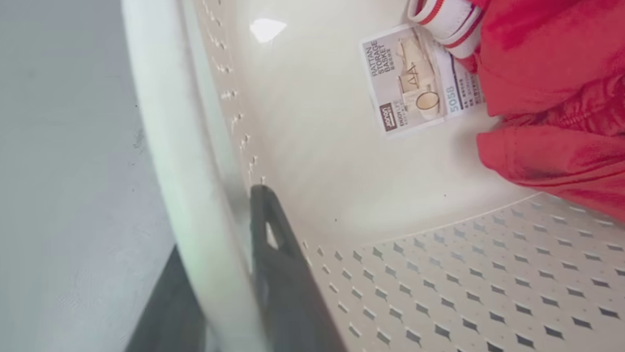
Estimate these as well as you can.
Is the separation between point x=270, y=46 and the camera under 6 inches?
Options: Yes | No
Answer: No
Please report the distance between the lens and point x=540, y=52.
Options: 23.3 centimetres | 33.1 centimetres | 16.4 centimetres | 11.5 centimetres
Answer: 23.3 centimetres
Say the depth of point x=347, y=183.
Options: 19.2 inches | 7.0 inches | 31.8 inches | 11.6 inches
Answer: 11.6 inches
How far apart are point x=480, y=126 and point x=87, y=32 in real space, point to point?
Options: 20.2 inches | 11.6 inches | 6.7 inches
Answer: 11.6 inches
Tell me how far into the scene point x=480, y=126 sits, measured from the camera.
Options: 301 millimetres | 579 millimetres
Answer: 301 millimetres
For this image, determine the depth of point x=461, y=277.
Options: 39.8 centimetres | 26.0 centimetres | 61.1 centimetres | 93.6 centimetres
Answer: 26.0 centimetres
